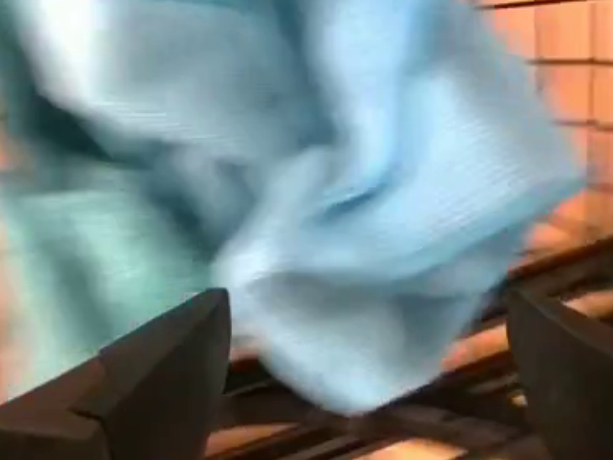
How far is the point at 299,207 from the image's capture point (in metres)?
0.157

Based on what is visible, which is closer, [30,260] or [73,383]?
[73,383]

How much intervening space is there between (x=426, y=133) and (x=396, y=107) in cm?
1.1

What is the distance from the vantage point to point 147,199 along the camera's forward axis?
0.592 ft

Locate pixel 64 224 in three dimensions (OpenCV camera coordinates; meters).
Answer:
(-0.079, -0.002, 0.177)

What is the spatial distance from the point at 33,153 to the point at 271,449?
17.9cm

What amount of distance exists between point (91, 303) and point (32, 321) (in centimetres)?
2.1

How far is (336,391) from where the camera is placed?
6.82 inches

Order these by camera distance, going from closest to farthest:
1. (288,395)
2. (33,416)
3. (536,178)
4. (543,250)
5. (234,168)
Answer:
1. (33,416)
2. (536,178)
3. (234,168)
4. (288,395)
5. (543,250)

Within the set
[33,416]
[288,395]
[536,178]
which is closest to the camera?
[33,416]

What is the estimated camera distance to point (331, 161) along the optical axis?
158mm

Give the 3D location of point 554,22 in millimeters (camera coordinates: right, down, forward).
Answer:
(130, -109, 270)

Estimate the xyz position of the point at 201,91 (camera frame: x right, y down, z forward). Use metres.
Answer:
(-0.031, -0.042, 0.160)

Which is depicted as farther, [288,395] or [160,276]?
[288,395]

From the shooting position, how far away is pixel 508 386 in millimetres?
257

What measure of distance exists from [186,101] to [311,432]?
0.184 metres

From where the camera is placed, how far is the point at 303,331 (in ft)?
0.543

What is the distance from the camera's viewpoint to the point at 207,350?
90 millimetres

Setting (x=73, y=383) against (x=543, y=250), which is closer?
(x=73, y=383)

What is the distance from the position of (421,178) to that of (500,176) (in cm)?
2.1

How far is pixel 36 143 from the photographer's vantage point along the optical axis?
187mm

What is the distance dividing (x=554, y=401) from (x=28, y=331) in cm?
16.7

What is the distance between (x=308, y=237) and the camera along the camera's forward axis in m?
0.157
